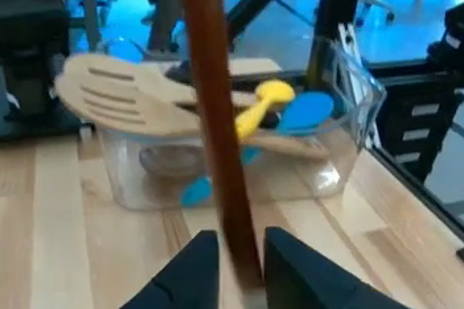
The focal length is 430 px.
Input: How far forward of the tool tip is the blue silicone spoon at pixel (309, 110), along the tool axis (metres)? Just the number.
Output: 0.36
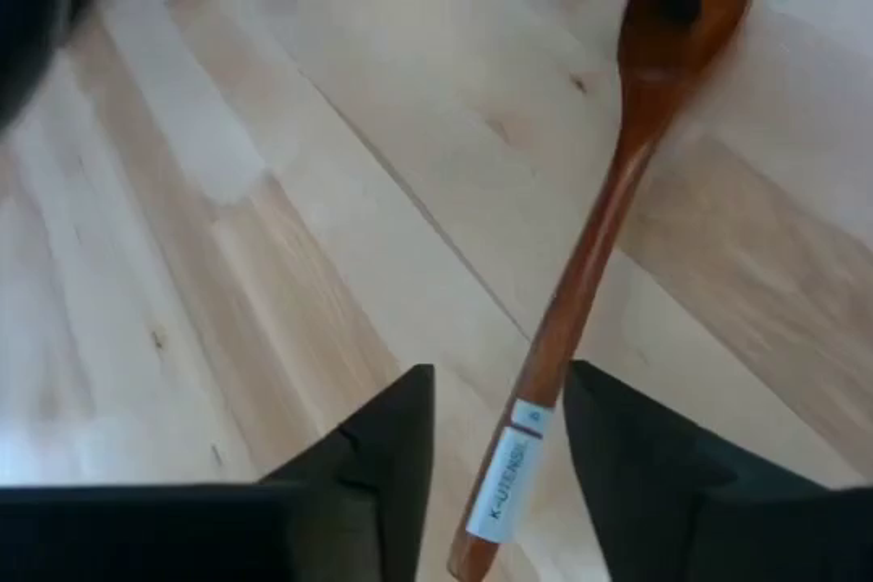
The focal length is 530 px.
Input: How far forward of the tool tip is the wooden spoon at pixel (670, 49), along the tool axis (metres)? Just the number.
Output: 0.09
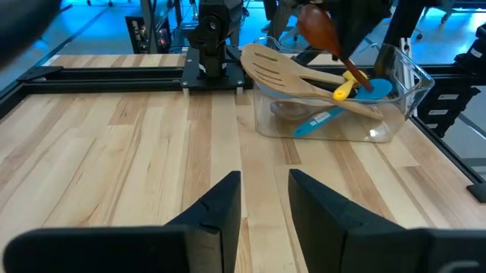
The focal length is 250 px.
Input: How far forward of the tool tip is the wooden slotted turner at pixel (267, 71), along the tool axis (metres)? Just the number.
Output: 0.23
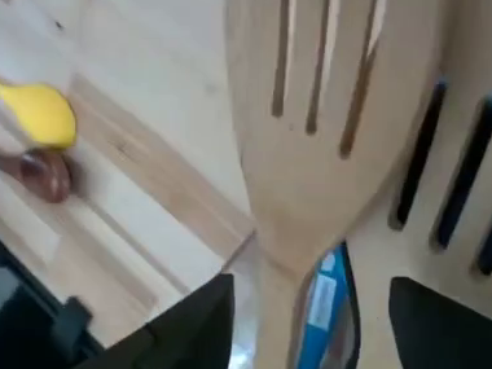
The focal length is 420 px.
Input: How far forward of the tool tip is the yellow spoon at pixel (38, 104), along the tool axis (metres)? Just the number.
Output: 0.22
